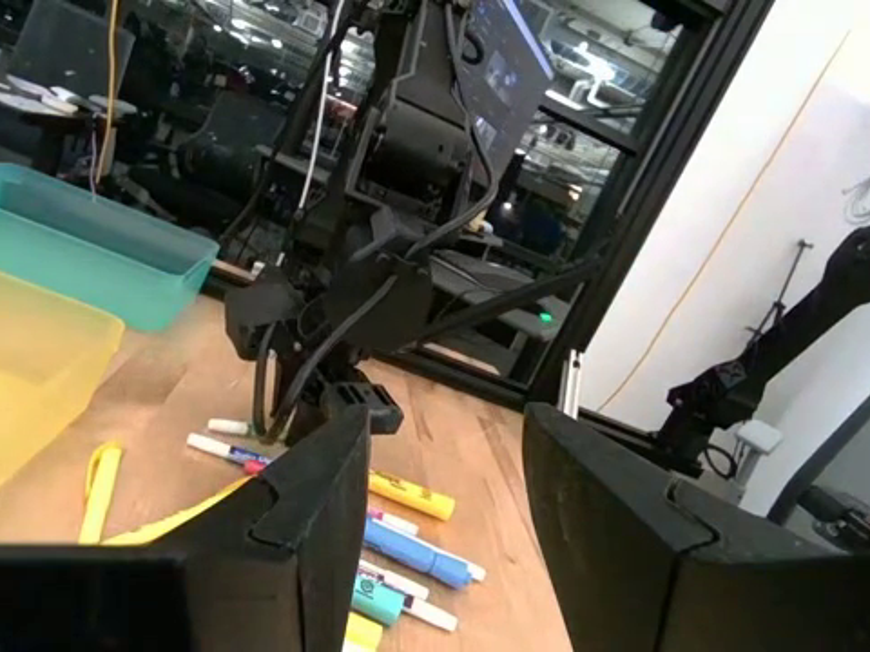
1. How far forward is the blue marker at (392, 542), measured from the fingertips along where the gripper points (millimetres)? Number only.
231
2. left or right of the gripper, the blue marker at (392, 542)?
left
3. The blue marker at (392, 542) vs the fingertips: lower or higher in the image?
lower
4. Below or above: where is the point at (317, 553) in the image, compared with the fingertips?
below
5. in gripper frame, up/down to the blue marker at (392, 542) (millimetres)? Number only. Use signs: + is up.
-217
